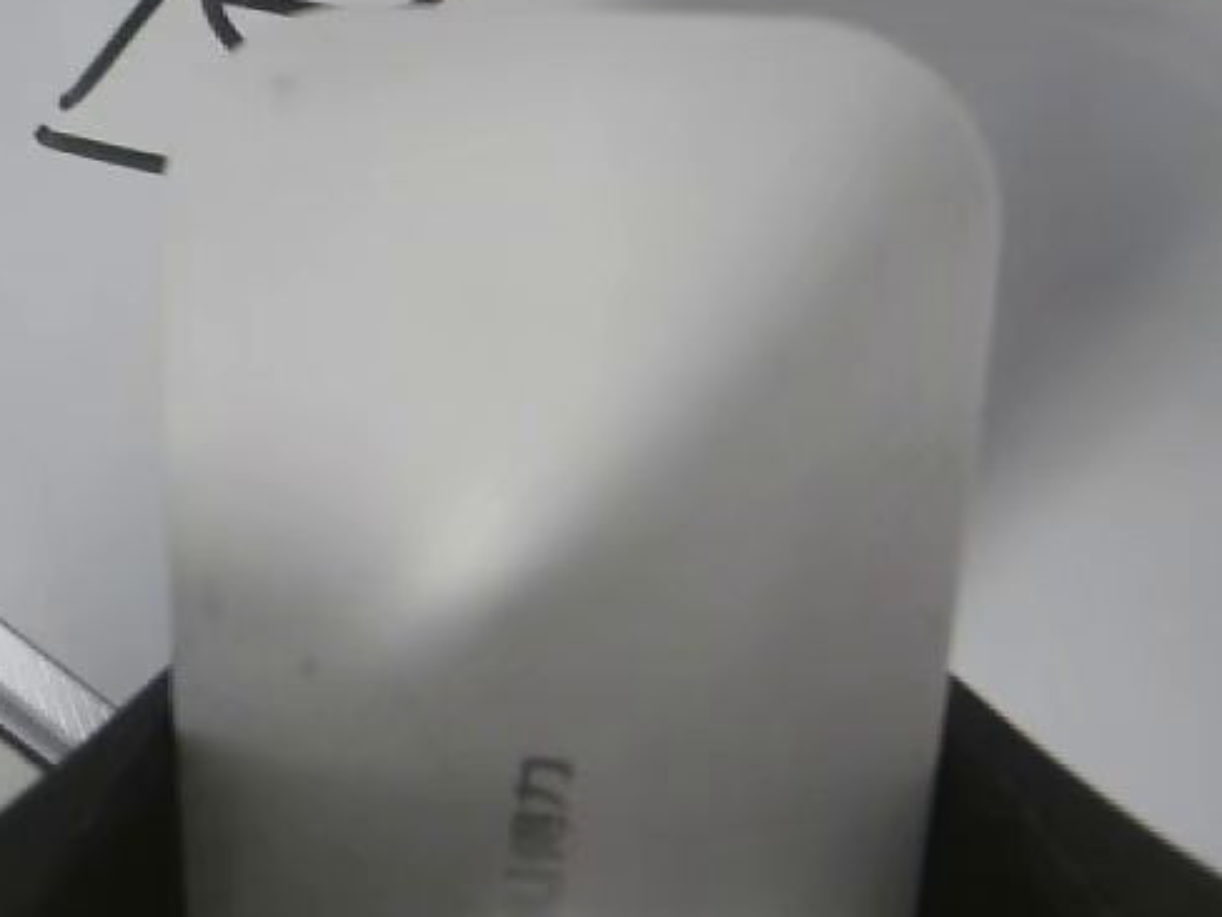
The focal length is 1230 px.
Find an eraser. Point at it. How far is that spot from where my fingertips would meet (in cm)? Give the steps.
Where the fingertips would meet: pixel (542, 735), depth ≈ 12.1 cm
Eraser: pixel (574, 552), depth ≈ 8.8 cm
Forward = object depth − fingertip depth = 8.8 − 12.1 = -3.3 cm
Right of the fingertips ≈ 0.3 cm
Down from the fingertips ≈ -2.0 cm
Total distance = √(forward² + right² + down²) = √((-3.3)² + 0.3² + (-2.0)²) = 3.9 cm
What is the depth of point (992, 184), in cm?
21.7
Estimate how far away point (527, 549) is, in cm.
8.8
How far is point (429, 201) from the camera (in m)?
0.09
